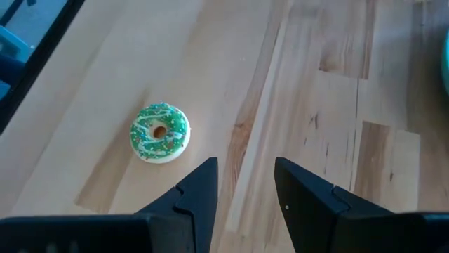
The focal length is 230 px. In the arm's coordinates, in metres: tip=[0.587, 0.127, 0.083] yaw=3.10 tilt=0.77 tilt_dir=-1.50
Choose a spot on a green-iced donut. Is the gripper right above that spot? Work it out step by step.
Green-iced donut: at (159, 134)
Spot straight below the gripper: (251, 188)
Gap right in the picture ≈ -0.075 m
Gap up in the picture ≈ 0.044 m
Picture right, in the arm's axes = (cos(yaw), sin(yaw)) = (cos(3.10), sin(3.10)) = (-0.999, 0.042)
Picture up, in the arm's axes = (-sin(yaw), cos(yaw)) = (-0.042, -0.999)
Move = gap right * picture right + gap up * picture up = -0.075 * (-0.999, 0.042) + 0.044 * (-0.042, -0.999) = (0.073, -0.047) m
Goal = tip + move = (0.587, 0.127) + (0.073, -0.047) = (0.660, 0.080) m
Distance to move = sqrt(0.073^2 + (-0.047)^2) = 0.087 m
Lined up (within 0.02 m)? 0.087 >= 0.02, so no
